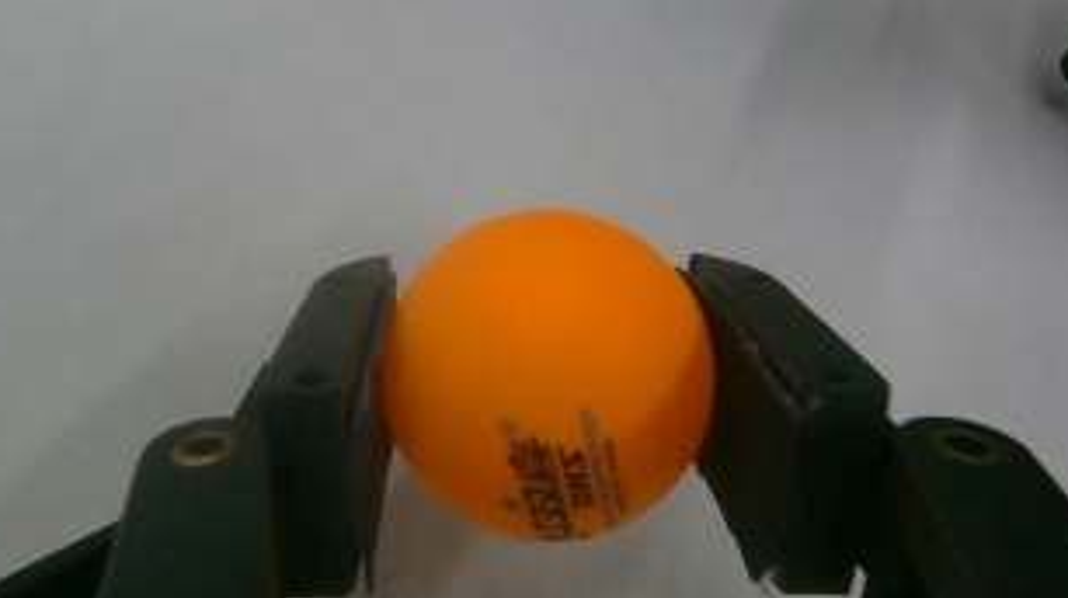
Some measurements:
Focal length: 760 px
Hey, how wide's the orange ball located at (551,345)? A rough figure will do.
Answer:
3 centimetres.
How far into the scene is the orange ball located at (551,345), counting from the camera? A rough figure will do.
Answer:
7 centimetres.
